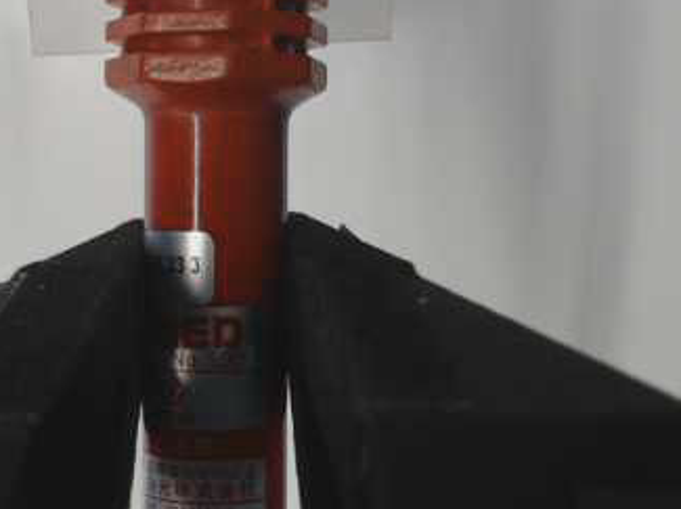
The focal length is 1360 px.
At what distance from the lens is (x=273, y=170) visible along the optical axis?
15.3 centimetres

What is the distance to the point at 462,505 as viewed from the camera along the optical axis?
79 mm

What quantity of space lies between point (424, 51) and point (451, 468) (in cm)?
16.2

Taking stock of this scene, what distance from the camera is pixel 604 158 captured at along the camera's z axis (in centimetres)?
25.1

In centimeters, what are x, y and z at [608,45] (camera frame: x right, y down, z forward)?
(4.7, -3.7, 24.2)

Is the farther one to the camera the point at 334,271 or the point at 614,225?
the point at 614,225

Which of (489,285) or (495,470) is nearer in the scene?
(495,470)

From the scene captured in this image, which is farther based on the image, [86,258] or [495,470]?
[86,258]

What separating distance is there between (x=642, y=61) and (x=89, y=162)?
0.324 feet

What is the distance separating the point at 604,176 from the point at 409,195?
36mm

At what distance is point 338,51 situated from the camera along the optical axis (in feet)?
0.768

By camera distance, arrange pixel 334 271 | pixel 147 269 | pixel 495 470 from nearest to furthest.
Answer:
pixel 495 470, pixel 334 271, pixel 147 269

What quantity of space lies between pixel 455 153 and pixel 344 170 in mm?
20

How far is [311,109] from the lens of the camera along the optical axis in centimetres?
23.7

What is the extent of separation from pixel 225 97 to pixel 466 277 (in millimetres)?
115

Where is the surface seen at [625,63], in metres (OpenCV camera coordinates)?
(0.050, -0.034, 0.244)

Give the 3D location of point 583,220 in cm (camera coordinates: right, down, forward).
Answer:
(4.4, -0.6, 25.5)

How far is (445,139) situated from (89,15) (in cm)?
7.1

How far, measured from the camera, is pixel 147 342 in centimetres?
15.2

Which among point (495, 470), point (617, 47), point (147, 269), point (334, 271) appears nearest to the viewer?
point (495, 470)

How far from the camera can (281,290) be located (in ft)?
0.505

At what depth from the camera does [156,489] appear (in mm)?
152

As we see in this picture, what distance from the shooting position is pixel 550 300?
10.24 inches
